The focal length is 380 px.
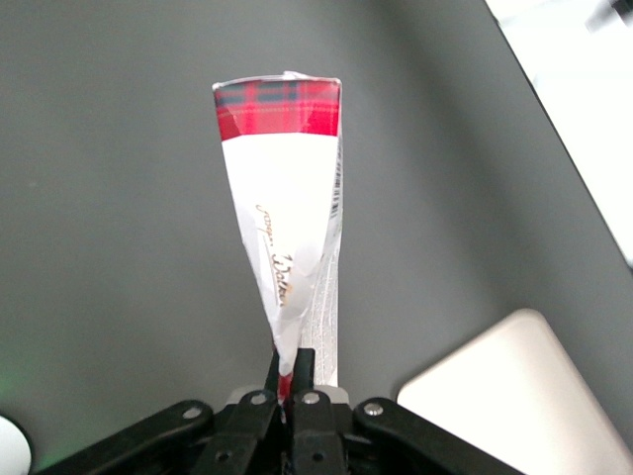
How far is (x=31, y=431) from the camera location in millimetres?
612

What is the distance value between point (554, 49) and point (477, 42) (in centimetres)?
11.2

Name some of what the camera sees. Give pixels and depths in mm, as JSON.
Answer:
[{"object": "box", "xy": [286, 218], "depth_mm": 127}, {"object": "tray", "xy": [515, 395], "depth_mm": 615}]

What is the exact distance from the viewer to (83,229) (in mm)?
564

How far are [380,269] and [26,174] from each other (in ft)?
1.753

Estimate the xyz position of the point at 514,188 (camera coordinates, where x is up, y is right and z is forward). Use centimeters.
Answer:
(8.0, 29.0, 56.6)

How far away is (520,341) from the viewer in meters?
0.600

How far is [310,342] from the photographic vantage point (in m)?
0.149

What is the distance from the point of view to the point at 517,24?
21.00 inches

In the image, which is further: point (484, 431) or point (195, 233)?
point (484, 431)

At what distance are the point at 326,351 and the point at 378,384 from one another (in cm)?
47.1

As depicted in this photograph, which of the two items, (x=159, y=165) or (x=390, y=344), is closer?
(x=159, y=165)

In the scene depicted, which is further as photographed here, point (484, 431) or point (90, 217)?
point (484, 431)

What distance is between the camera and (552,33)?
53.6cm

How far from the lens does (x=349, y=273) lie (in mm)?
580

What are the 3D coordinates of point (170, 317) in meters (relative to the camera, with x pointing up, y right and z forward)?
(-0.114, -0.228, 0.587)

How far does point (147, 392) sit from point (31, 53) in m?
0.518

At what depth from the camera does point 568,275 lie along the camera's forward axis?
1.930 ft
